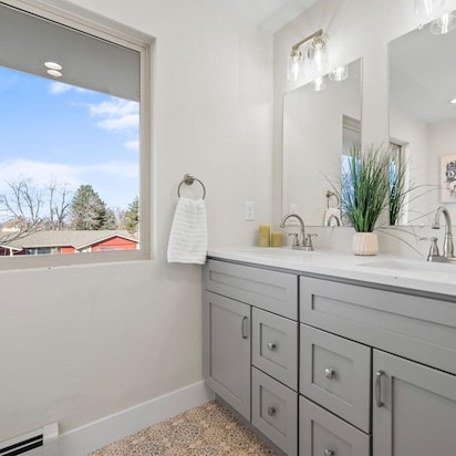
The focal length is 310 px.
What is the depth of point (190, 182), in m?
1.816
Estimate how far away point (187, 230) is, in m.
1.740
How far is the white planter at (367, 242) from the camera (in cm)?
154.0
